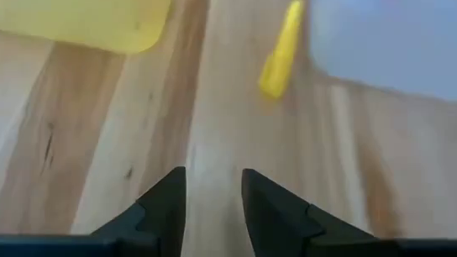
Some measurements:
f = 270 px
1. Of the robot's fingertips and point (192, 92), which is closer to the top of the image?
point (192, 92)
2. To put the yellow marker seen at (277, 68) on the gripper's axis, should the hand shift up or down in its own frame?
up
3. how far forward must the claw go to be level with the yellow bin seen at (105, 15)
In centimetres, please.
4.4cm
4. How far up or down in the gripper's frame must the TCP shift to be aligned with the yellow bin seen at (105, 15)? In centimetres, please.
up: 6.5cm
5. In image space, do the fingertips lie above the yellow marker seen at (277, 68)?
no
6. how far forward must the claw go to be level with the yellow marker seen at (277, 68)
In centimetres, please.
6.2cm
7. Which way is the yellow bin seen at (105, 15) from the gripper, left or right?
left
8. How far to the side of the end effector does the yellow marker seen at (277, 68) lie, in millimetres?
right: 37mm
